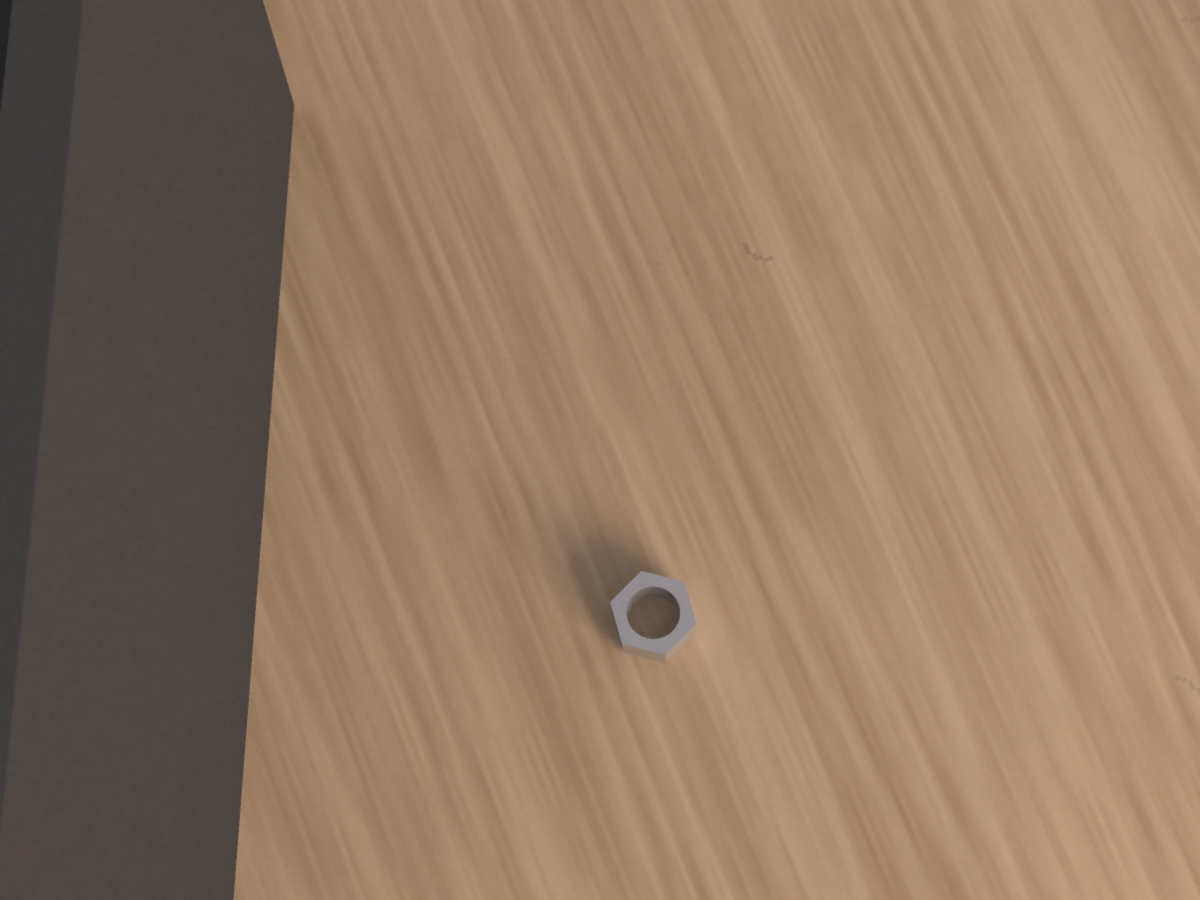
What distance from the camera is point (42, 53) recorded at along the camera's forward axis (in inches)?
13.12

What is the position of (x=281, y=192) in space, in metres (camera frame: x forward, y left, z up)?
(0.502, 0.055, 0.045)

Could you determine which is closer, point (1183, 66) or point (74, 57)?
point (74, 57)

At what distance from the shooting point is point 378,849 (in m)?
0.477

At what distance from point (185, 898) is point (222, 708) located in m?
0.039

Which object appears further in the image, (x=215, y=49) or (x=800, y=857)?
(x=800, y=857)

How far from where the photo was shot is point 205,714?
1.444ft

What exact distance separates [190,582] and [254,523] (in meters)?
0.062

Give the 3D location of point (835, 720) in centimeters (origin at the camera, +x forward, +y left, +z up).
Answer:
(48.2, -3.9, -4.5)

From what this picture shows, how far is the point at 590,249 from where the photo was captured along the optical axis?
50.6 cm

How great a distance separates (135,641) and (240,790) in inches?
4.03

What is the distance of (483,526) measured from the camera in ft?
1.615

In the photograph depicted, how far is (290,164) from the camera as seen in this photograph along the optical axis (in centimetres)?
51.2

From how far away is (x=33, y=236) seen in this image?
0.327 metres

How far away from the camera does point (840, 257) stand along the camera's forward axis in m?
0.505

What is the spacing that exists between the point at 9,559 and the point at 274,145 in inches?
7.37

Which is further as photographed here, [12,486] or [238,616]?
[238,616]
